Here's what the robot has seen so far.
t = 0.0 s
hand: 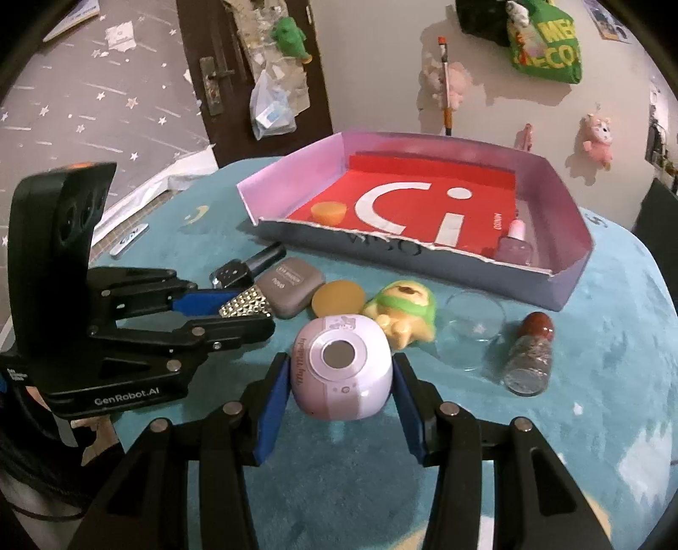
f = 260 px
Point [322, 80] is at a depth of one thousand sixty-five millimetres.
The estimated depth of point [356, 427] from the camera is one hundred twenty-nine millimetres.
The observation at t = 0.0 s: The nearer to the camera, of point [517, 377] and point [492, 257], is point [517, 377].
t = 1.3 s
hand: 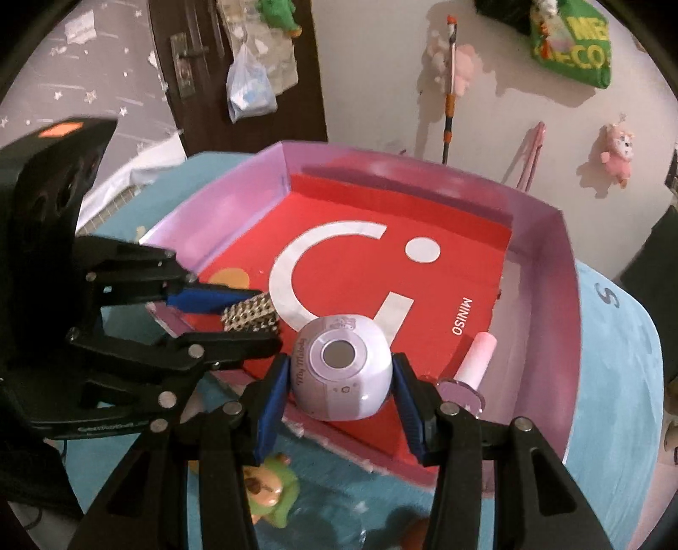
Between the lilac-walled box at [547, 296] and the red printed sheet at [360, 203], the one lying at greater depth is the red printed sheet.
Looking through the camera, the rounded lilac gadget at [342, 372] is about one hundred two millimetres away.
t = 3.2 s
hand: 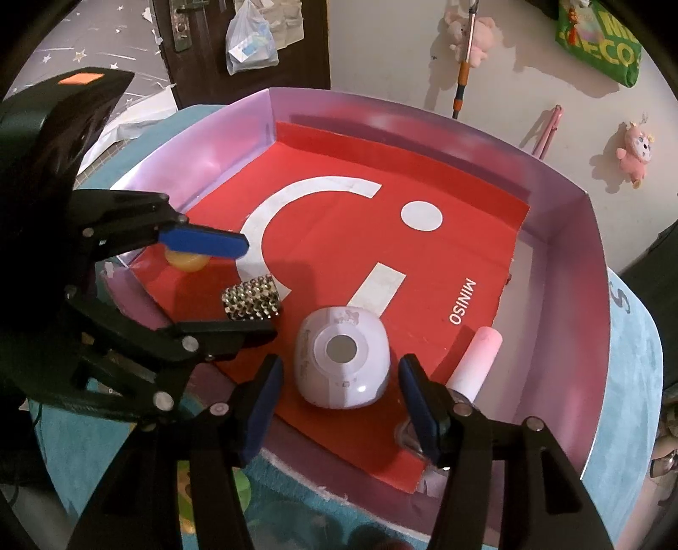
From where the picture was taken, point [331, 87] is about one thousand forty-five millimetres away.
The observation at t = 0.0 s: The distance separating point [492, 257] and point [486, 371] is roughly one hundred twelve millimetres.
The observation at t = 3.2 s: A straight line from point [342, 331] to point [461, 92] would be nine hundred ninety-seven millimetres long.
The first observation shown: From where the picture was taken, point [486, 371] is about one hundred thirty-seven millimetres away.
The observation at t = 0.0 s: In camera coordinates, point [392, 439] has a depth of one hundred twenty-one millimetres.
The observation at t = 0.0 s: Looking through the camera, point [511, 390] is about one hundred twenty-three millimetres away.
